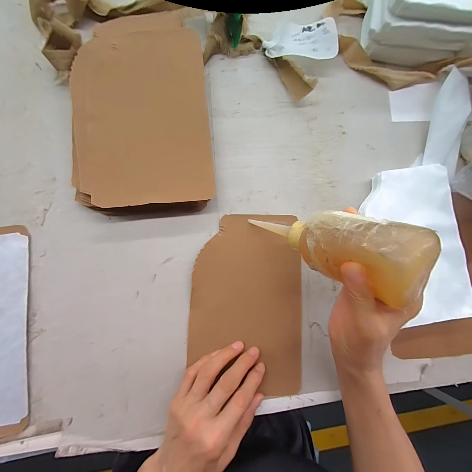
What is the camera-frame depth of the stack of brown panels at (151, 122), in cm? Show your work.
Opposite edges: (142, 15), (143, 210)
Real size parallel to the image plane ~ 24.5 cm
Size in pixels = sqrt((143 - 142)**2 + (210 - 15)**2) = 195 px
Focal length ~ 220 px
Distance = focal length * real size / size in pixels = 220 * 24.5 / 195 = 27.6 cm
